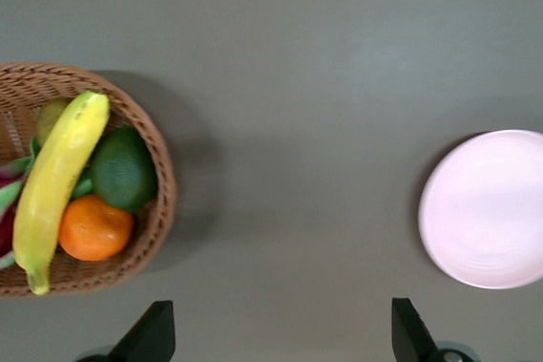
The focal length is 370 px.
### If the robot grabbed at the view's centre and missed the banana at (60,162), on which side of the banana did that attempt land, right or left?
Right.

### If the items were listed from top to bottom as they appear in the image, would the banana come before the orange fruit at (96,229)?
Yes.

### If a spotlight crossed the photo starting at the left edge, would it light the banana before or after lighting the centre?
Before.

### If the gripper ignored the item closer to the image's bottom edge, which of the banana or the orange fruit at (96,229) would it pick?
The banana.

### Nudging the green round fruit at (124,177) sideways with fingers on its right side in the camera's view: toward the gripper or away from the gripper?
Away from the gripper.

